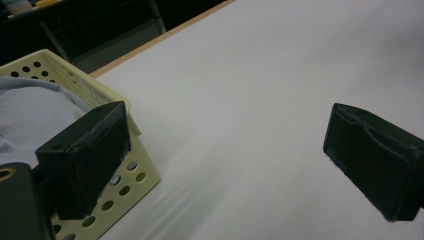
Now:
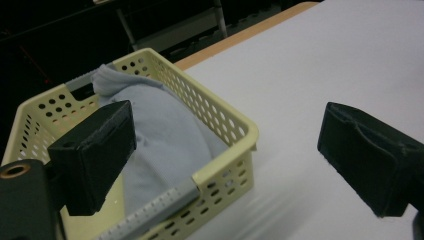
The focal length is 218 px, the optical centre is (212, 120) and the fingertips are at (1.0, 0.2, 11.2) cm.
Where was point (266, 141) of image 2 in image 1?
[180, 129]
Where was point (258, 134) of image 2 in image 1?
[130, 109]
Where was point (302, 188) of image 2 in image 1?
[213, 172]
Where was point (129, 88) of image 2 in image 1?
[8, 92]
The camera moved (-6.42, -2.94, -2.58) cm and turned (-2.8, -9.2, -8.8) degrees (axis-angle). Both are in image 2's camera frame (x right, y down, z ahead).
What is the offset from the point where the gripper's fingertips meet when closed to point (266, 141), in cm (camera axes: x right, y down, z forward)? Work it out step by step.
In image 1: (180, 129)
Lens distortion: small
With the camera's turn undone = (180, 129) rotated by (2.8, 9.2, 8.8) degrees = (215, 116)
Parallax in x = 215 - 266 = -51 px
Pixels from centre = 215 - 212 = 3 px
Depth = (focal length * move right - pixels from centre * move ahead) / parallax = (218 * (-6.42) - 3 * (-2.58)) / (-51) = (-1399.56 - (-7.74)) / (-51) = -1391.82 / (-51) = 27.3 cm
Right of the camera = (x - centre x) * depth / focal length = (266 - 212) * 27.3 / 218 = 6.8 cm
Down from the camera = (y - centre y) * depth / focal length = (141 - 120) * 27.3 / 218 = 2.6 cm
Offset = (right, down, depth) - fingertips = (6.8, 2.6, 27.3) - (1.0, 0.2, 11.2) = (5.8, 2.4, 16.1) cm
Between the fingers? no
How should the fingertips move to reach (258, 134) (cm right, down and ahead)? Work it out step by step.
In image 1: (130, 109)
Lens distortion: small
With the camera's turn undone = (130, 109) rotated by (2.8, 9.2, 8.8) degrees = (171, 90)
Parallax in x = 171 - 258 = -87 px
Pixels from centre = 171 - 212 = -41 px
Depth = (focal length * move right - pixels from centre * move ahead) / parallax = (218 * (-6.42) - (-41) * (-2.58)) / (-87) = (-1399.56 - 105.78) / (-87) = -1505.34 / (-87) = 17.3 cm
Right of the camera = (x - centre x) * depth / focal length = (258 - 212) * 17.3 / 218 = 3.7 cm
Down from the camera = (y - centre y) * depth / focal length = (134 - 120) * 17.3 / 218 = 1.1 cm
Offset = (right, down, depth) - fingertips = (3.7, 1.1, 17.3) - (1.0, 0.2, 11.2) = (2.7, 0.9, 6.1) cm
Between the fingers? no
